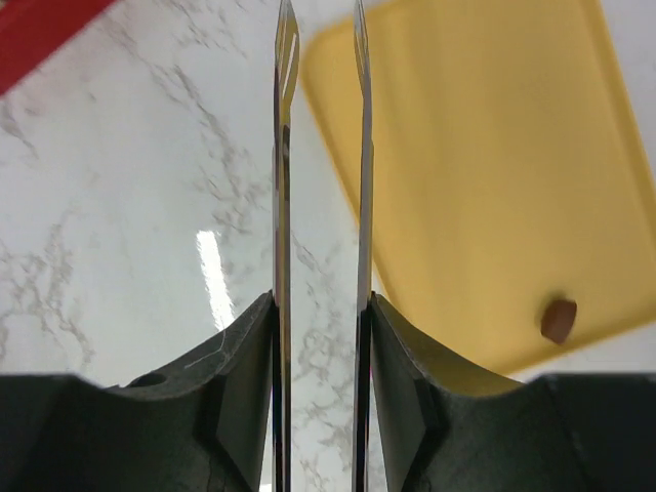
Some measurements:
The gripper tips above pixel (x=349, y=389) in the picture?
Yes.

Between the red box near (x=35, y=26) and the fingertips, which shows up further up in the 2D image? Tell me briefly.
In the 2D image, the red box near (x=35, y=26) appears further up.

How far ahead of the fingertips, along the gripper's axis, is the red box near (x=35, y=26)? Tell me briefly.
Approx. 8.6 inches.

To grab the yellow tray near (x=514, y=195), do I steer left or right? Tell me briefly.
Right, no doubt.

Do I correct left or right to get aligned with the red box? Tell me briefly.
Left, no doubt.

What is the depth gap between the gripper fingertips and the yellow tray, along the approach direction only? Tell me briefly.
Still 6.1 inches.

